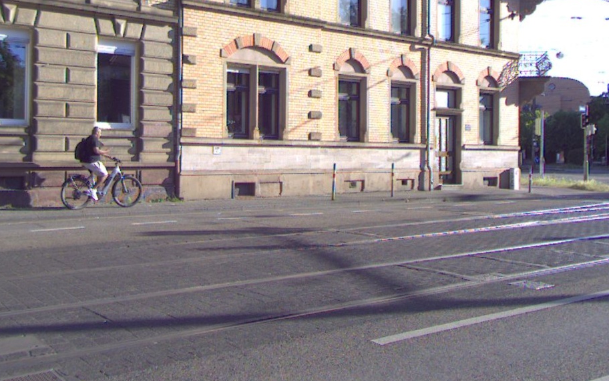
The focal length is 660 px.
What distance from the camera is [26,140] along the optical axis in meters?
14.5

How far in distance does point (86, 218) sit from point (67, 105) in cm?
471

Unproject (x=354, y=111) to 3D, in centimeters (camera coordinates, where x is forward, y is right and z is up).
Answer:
(2124, 159, 245)

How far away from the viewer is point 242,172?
720 inches

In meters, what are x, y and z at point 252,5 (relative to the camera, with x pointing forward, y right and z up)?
(17.92, -1.45, 4.95)

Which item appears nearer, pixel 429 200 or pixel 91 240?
pixel 91 240

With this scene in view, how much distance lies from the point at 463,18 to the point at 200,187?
493 inches

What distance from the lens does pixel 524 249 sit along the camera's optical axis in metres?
8.91

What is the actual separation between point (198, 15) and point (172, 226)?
26.6 ft

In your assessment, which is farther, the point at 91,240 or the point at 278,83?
the point at 278,83

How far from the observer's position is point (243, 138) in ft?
59.5

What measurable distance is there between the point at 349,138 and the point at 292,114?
2491 millimetres

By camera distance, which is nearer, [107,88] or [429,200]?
[429,200]

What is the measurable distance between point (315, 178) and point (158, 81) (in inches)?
223

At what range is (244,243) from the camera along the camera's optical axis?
8.70m

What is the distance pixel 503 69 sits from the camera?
25.8 m

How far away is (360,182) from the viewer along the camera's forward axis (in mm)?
21119

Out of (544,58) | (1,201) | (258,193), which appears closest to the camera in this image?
(1,201)

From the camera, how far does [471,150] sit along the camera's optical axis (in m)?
24.9

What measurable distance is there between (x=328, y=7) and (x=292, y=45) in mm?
2008

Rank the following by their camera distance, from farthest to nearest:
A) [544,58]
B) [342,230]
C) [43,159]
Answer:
1. [544,58]
2. [43,159]
3. [342,230]

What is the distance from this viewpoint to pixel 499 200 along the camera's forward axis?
17332mm

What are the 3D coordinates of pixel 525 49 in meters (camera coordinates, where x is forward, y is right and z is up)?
(26.44, 8.78, 5.39)
